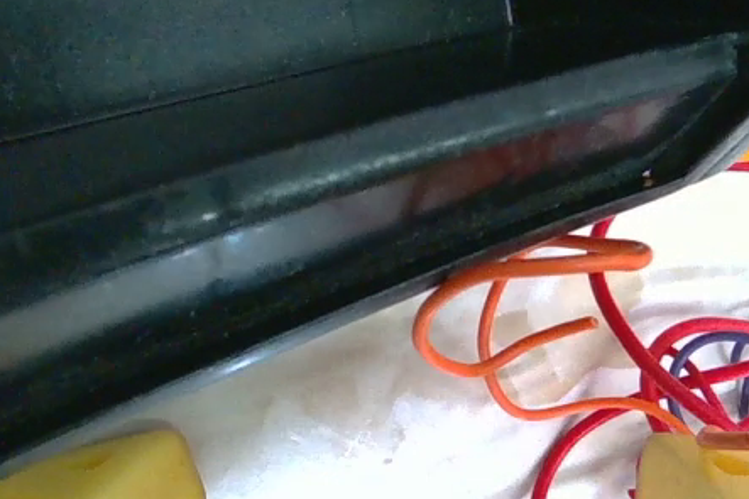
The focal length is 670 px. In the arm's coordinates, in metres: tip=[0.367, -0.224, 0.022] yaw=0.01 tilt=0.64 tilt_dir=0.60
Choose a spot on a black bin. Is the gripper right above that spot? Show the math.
Black bin: at (210, 63)
Where the gripper would land: (365, 431)
Offset right in the picture ~ -0.022 m
Offset up in the picture ~ 0.055 m
Picture right, in the arm's axes = (cos(yaw), sin(yaw)) = (cos(0.01), sin(0.01)) = (1.000, 0.010)
Picture up, in the arm's axes = (-sin(yaw), cos(yaw)) = (-0.010, 1.000)
Move = offset right * picture right + offset up * picture up = -0.022 * (1.000, 0.010) + 0.055 * (-0.010, 1.000) = (-0.023, 0.055) m
New position = tip + move = (0.367, -0.224) + (-0.023, 0.055) = (0.344, -0.169) m
Length of the move = sqrt((-0.023)**2 + 0.055**2) = 0.060 m
Lined up (within 0.02 m)? 0.060 >= 0.02, so no
